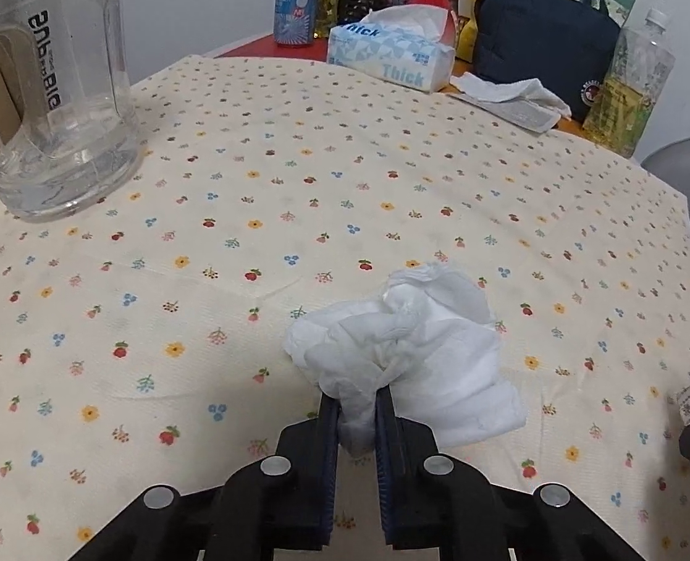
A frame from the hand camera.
What's farther from the viewpoint: the navy bag near column 545, row 45 or point column 384, row 440?
Answer: the navy bag near column 545, row 45
What's farther from the viewpoint: the flower-print tablecloth near column 230, row 249 or the blue can near column 296, row 12?
Answer: the blue can
What's farther from the viewpoint: the crumpled white tissue near column 415, row 348 or the tissue box near column 390, row 54?
Answer: the tissue box
What's farther from the viewpoint: point column 222, row 350 or point column 49, row 230?
Answer: point column 49, row 230
What's farther from the viewpoint: point column 106, row 89 or point column 395, row 120?
Answer: point column 395, row 120
What's farther from the viewpoint: point column 343, row 296 or point column 395, row 66?
Answer: point column 395, row 66
how far between the navy bag near column 545, row 45 and the crumpled white tissue near column 415, row 348
Answer: ~53.2 cm
